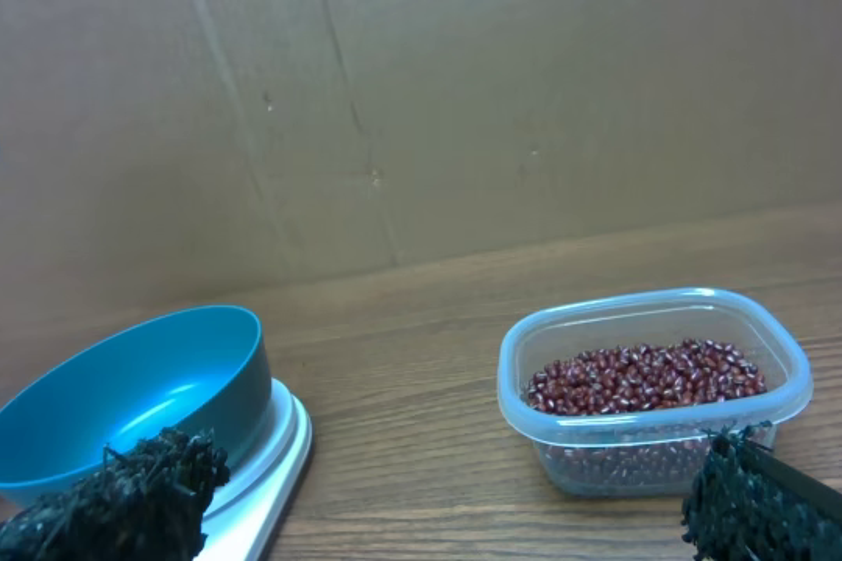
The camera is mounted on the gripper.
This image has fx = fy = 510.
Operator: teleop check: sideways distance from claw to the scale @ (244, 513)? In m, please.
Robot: 0.132 metres left.
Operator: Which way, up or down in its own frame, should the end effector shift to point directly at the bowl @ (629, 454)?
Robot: Down.
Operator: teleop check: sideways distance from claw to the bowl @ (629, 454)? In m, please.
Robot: 0.084 metres right.
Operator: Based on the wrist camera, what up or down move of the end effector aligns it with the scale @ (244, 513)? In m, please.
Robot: 0.185 metres down.
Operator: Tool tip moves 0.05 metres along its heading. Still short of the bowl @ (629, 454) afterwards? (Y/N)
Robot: Y.
